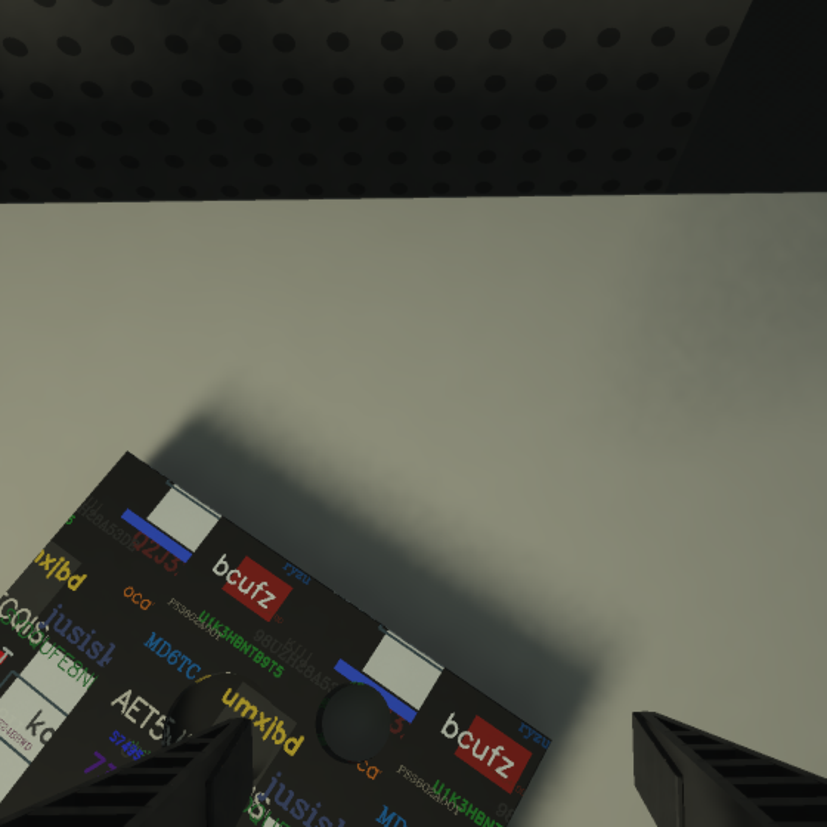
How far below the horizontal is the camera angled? 67°
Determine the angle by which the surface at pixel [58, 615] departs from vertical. 90°
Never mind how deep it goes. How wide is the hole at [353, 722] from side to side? 25 mm
